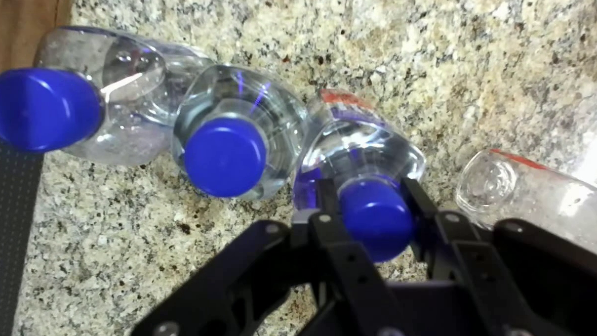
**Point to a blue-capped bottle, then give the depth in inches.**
364,144, 6.7 inches

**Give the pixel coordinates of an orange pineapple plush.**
I'd need a view that shows the orange pineapple plush, and this one doesn't.

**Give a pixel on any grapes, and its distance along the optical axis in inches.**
This photo doesn't show any grapes.

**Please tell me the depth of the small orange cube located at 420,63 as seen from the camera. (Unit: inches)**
This photo doesn't show any small orange cube.

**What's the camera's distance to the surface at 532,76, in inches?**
12.0 inches or so.

